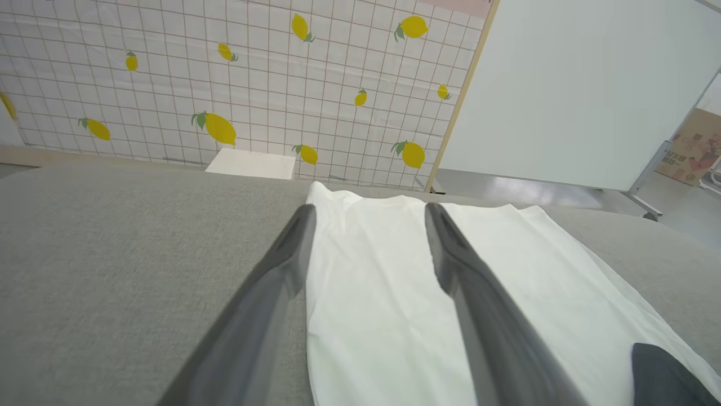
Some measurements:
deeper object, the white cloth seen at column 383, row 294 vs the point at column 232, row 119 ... the point at column 232, row 119
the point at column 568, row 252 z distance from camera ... 33.0 cm
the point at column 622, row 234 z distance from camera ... 41.3 cm
